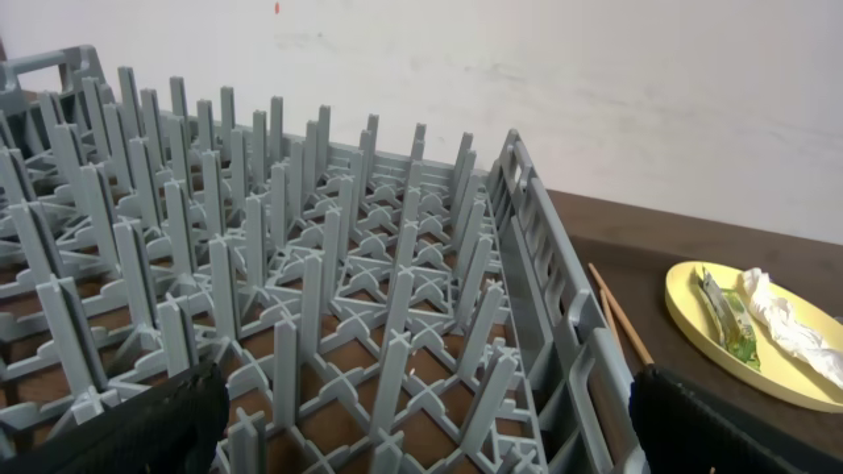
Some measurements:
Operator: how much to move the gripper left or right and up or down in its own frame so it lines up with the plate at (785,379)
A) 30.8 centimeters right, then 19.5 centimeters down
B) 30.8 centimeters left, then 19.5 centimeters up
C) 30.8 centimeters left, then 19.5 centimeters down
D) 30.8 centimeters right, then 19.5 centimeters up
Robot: A
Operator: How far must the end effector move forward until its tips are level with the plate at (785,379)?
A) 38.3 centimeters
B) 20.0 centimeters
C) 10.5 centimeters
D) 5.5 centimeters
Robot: B
